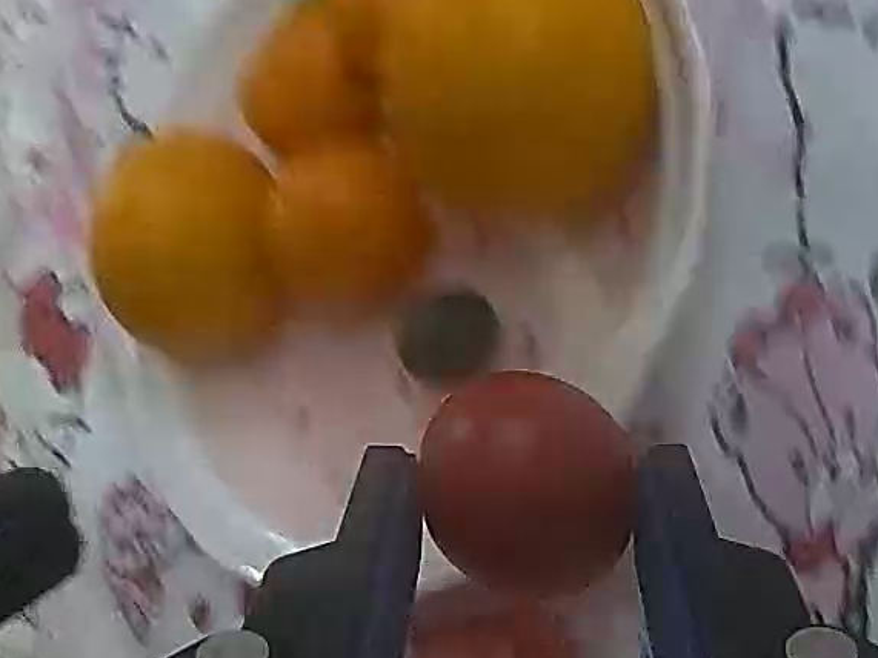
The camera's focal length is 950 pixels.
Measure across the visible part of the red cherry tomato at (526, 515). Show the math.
Physical size ≈ 3.0 cm
Endpoints: (526, 372), (526, 594)
Apparent size = 594 - 372 = 222 px
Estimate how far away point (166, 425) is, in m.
0.26
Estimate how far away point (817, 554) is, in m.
0.16
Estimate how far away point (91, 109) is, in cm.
33.1
